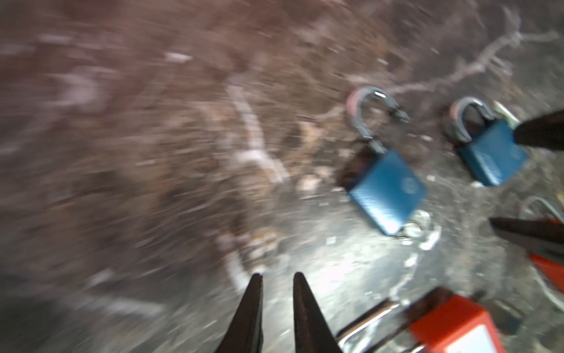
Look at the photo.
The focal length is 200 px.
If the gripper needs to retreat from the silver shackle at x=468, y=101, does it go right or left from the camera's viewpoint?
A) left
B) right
A

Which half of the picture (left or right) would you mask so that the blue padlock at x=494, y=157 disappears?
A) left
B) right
B

